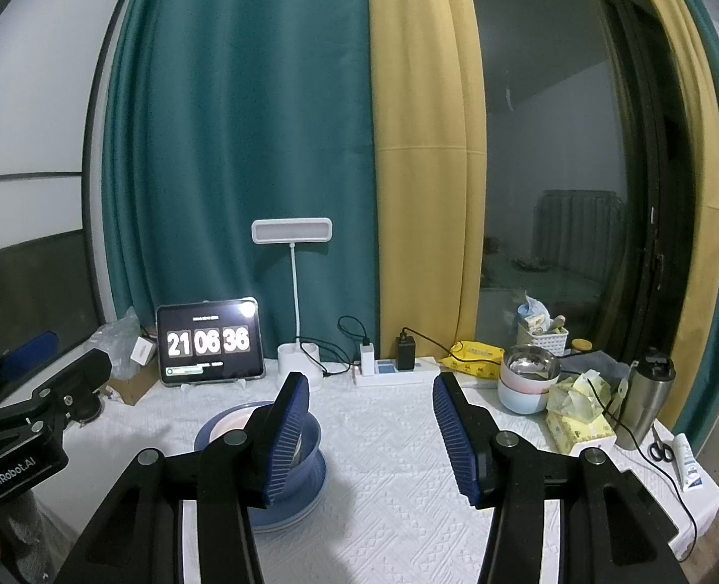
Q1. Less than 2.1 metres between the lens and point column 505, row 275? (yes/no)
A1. yes

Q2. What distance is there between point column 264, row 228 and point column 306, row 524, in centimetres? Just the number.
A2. 49

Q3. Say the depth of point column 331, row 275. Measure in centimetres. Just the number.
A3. 67

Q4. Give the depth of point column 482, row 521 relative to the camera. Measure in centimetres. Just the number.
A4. 29

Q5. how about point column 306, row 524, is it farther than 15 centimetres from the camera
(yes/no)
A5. yes

